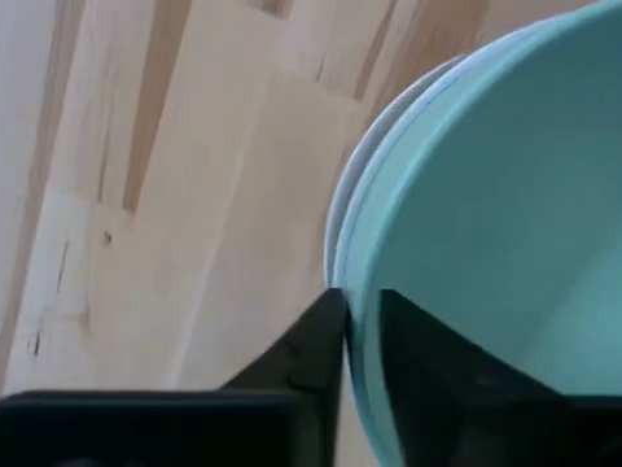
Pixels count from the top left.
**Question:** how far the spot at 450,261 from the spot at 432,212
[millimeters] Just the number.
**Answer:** 17

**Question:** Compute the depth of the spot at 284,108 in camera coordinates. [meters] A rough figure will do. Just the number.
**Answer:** 0.21

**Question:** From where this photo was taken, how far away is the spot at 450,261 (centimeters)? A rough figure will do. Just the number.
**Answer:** 12

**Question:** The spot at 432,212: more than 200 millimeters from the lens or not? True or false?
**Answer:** False

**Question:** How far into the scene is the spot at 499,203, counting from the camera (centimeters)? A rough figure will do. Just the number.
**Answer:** 12

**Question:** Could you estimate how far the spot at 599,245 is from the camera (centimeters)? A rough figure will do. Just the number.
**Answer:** 13

